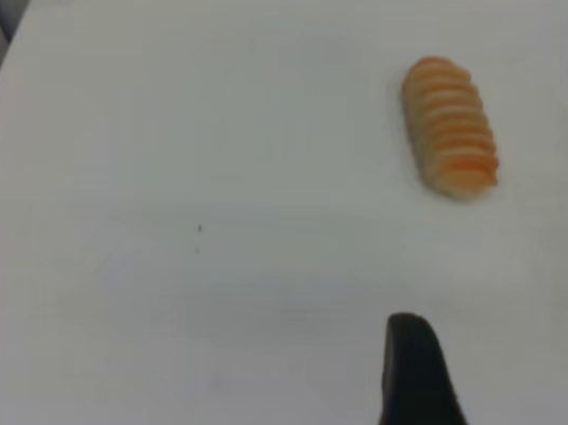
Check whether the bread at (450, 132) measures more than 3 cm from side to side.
yep
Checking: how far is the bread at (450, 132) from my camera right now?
Its depth is about 53.6 cm.
